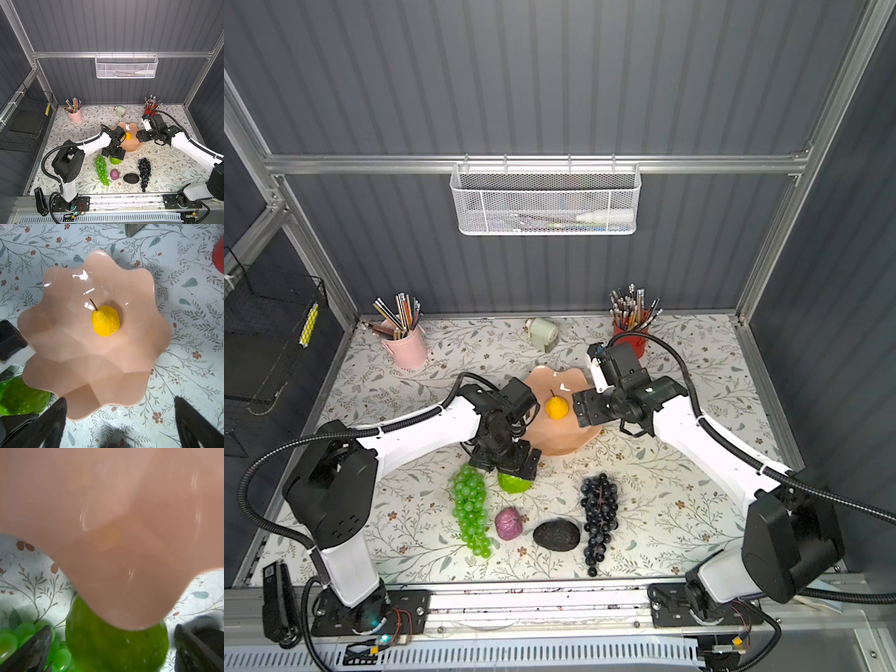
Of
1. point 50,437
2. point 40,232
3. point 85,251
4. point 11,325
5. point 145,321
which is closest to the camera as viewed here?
point 50,437

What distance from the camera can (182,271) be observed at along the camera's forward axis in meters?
0.245

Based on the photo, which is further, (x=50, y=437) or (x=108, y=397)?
(x=108, y=397)

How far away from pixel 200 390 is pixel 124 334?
16.4 cm

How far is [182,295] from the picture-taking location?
239 mm

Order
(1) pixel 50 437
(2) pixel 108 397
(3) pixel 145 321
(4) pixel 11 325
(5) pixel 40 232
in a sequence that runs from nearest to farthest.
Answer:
1. (1) pixel 50 437
2. (4) pixel 11 325
3. (2) pixel 108 397
4. (3) pixel 145 321
5. (5) pixel 40 232

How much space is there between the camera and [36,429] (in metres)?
0.069

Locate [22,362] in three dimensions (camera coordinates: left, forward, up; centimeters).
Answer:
(11.6, 17.5, -3.2)

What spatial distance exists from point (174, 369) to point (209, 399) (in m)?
0.070

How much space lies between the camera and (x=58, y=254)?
0.320 meters

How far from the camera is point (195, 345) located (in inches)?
8.71

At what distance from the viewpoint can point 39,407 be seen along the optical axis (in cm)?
23.3

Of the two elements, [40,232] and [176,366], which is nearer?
[176,366]

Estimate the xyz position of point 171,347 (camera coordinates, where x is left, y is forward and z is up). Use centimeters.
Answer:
(-11.4, 23.1, -2.1)

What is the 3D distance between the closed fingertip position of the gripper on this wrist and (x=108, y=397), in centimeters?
10.6

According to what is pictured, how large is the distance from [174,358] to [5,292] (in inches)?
16.74

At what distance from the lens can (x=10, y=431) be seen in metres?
0.153

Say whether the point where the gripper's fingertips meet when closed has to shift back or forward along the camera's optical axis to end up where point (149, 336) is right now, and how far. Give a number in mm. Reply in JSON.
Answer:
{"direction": "forward", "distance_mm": 109}

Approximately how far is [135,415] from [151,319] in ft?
0.542

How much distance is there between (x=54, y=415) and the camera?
8.1cm

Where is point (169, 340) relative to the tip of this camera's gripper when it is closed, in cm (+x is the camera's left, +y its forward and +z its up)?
(-7.4, 7.3, 4.3)

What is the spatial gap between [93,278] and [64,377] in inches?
7.07

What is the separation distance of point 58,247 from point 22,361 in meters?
0.283

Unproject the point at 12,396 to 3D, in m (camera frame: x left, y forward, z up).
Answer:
(0.156, 0.214, -0.089)

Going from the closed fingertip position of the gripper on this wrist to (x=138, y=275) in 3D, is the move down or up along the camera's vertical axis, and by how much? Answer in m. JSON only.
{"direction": "up", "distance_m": 0.141}

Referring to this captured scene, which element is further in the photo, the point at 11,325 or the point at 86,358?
the point at 86,358

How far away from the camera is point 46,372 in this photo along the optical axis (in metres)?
0.231
